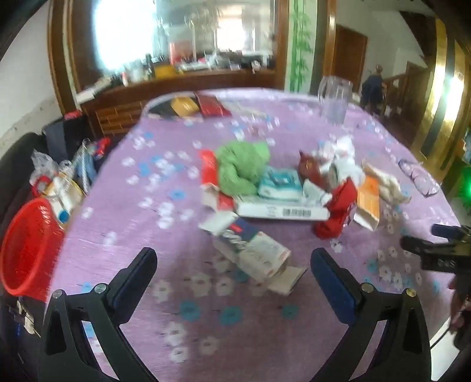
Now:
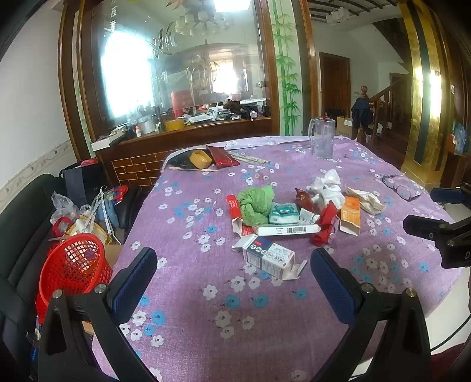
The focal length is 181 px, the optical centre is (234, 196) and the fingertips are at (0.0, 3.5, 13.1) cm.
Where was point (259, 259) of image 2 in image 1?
[235, 255]
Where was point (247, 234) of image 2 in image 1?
[225, 209]
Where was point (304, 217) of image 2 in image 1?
[308, 193]
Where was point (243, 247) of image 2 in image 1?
[213, 232]
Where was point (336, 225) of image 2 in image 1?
[351, 213]
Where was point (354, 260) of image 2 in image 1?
[366, 266]
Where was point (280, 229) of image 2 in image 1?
[273, 210]
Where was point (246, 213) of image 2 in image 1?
[226, 177]
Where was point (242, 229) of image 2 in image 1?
[218, 200]
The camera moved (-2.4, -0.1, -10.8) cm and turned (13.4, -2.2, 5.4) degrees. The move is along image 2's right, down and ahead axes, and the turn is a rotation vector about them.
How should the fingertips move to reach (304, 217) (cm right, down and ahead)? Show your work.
Match in image 1: (308, 193)
Lens distortion: small
Without the rotation = (308, 193) rotated by (-13.4, 2.2, -5.4) degrees = (319, 229)
Disparity in x = 319 - 304 = 15 px
Pixels from centre = 319 - 234 = 85 px
Depth = (focal length × move right - pixels from centre × move ahead) / disparity = (181 × (-2.4) - 85 × (-10.8)) / 15 = (-434.4 - (-918)) / 15 = 483.6 / 15 = 32.2 cm
Right of the camera ≈ 13.3 cm
Down from the camera ≈ 3.9 cm
From the fingertips = (right, down, depth) - fingertips = (13.3, 3.9, 32.2) - (0.0, 3.5, 13.1) = (13.3, 0.4, 19.1) cm
Between the fingers? no
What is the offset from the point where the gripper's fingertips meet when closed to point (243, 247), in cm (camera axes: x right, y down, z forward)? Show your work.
Match in image 1: (213, 232)
Lens distortion: small
Without the rotation = (213, 232) rotated by (-13.4, 2.2, -5.4) degrees = (224, 280)
Disparity in y = 280 - 247 = 33 px
Pixels from centre = 280 - 196 = 84 px
Depth = (focal length × move down - pixels from centre × move ahead) / disparity = (181 × (-0.1) - 84 × (-10.8)) / 33 = (-18.1 - (-907.2)) / 33 = 889.1 / 33 = 26.9 cm
Right of the camera ≈ 1.4 cm
Down from the camera ≈ 7.8 cm
From the fingertips = (right, down, depth) - fingertips = (1.4, 7.8, 26.9) - (0.0, 3.5, 13.1) = (1.4, 4.3, 13.8) cm
Between the fingers? no
